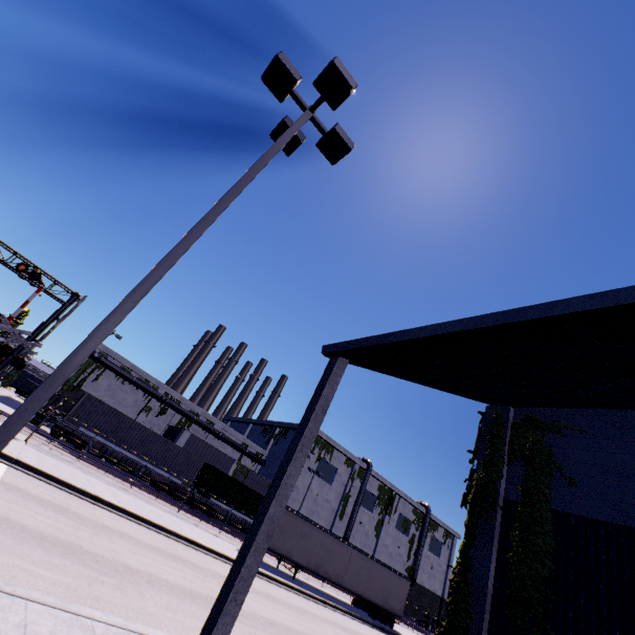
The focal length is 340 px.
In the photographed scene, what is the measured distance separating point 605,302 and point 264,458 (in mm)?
57938

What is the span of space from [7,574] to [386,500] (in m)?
59.7

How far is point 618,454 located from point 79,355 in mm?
10325

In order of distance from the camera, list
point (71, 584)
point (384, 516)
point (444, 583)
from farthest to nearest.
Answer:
point (444, 583)
point (384, 516)
point (71, 584)

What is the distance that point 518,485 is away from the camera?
8.38 meters

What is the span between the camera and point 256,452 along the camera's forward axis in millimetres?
54581

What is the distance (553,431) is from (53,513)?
14763 mm

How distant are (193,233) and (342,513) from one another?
2150 inches

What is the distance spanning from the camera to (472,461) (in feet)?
30.3

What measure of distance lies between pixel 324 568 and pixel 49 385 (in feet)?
91.6

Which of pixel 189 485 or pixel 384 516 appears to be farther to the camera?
pixel 384 516

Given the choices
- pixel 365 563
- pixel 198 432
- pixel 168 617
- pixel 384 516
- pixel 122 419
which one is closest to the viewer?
pixel 168 617

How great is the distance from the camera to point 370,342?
5.56 meters

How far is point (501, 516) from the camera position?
8.21 m

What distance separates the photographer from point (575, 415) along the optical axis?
8496 millimetres

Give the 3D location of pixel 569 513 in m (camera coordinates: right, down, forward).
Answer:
(5.39, 4.20, 7.38)

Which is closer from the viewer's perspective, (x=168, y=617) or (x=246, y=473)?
(x=168, y=617)

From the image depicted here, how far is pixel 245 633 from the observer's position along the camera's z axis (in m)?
9.65

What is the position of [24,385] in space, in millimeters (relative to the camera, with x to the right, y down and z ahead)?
(-69525, 15939, 78294)

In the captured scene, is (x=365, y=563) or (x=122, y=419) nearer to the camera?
(x=365, y=563)

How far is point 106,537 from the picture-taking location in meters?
11.2

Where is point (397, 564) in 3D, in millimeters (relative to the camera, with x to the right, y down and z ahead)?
(13055, 40481, 56057)

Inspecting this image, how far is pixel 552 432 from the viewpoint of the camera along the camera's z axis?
857 centimetres
